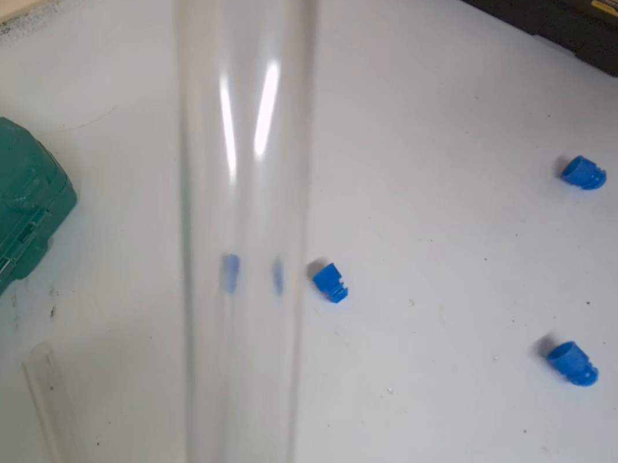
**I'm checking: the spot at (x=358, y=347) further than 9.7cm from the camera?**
yes

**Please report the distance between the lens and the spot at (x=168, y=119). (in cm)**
approx. 29.6cm

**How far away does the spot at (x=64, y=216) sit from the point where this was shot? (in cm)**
approx. 24.5cm

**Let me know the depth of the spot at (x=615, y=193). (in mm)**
approx. 301mm

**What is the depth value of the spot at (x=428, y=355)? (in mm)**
approx. 238mm

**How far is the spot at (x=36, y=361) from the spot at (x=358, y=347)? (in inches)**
approx. 7.8in

